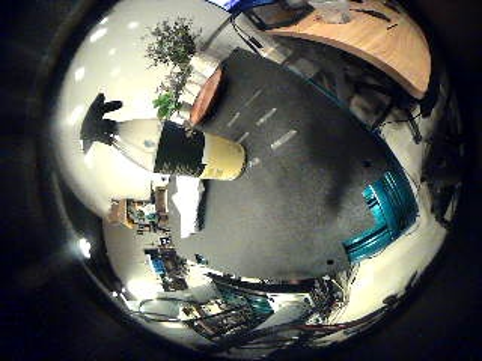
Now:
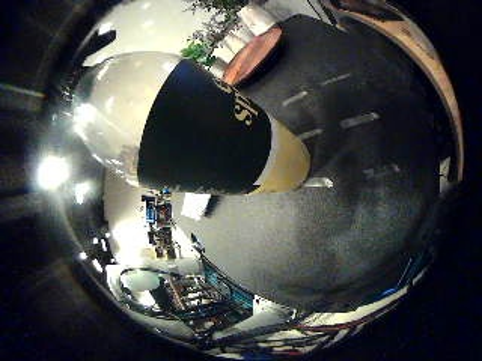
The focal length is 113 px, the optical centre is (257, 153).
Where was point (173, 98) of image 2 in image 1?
[164, 133]
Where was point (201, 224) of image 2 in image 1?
[199, 239]
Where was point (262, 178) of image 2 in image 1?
[204, 159]
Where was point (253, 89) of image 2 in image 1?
[212, 121]
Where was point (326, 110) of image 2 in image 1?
[249, 119]
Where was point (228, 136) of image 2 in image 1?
[182, 142]
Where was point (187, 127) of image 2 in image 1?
[169, 140]
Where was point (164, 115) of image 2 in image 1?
[163, 137]
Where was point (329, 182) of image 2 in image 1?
[259, 160]
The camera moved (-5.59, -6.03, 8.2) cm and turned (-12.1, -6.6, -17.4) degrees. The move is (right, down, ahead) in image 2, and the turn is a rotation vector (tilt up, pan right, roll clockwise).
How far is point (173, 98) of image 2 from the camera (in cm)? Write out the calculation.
In image 1: (164, 133)
Lens distortion: too large to triangulate
Depth ≈ 2.9 cm
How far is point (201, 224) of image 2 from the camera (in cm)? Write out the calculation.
In image 1: (199, 239)
Lens distortion: too large to triangulate
Depth ≈ 28.4 cm
